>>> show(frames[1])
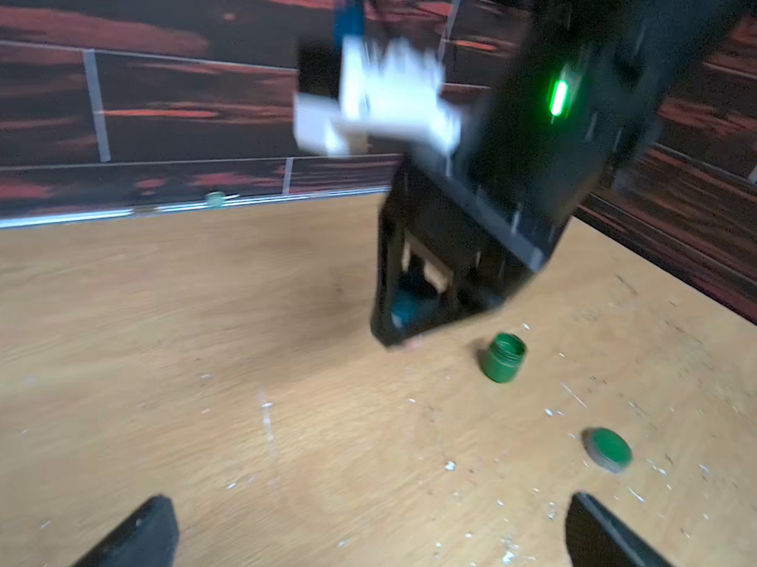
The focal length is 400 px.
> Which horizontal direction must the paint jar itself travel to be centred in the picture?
Left
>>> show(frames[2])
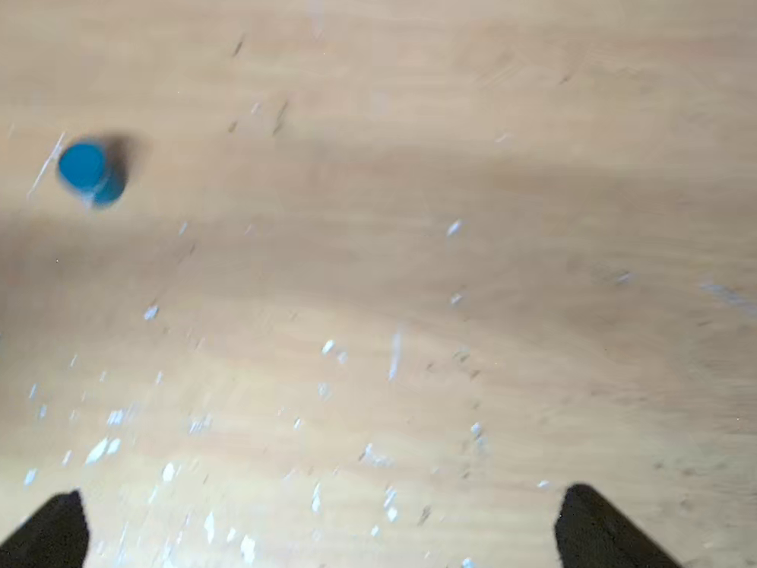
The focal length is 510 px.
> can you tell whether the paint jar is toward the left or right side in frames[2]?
Left
